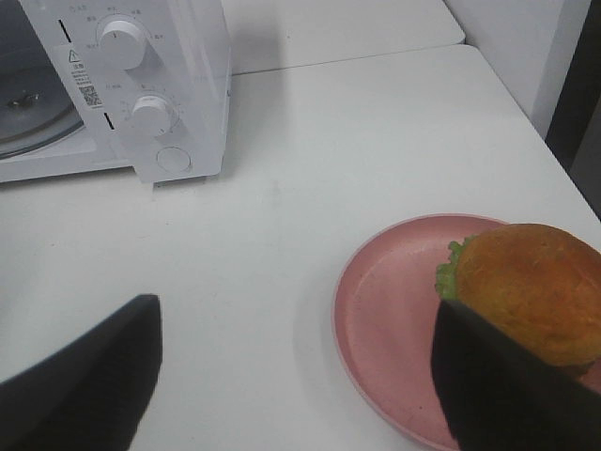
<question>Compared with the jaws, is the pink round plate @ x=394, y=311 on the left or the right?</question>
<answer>right</answer>
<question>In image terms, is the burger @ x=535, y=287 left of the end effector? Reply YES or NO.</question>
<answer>NO</answer>
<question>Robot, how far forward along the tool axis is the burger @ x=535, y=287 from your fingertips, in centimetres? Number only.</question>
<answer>13.4</answer>
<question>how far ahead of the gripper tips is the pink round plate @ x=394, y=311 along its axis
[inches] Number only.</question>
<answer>9.0</answer>
